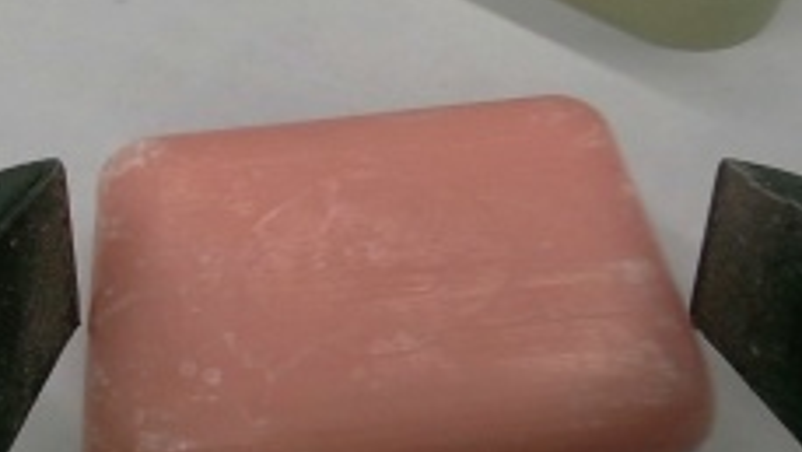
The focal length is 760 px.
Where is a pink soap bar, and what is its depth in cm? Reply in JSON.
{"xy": [390, 331], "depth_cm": 8.3}
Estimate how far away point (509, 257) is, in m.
0.09
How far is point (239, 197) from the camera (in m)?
0.09
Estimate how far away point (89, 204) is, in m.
0.13
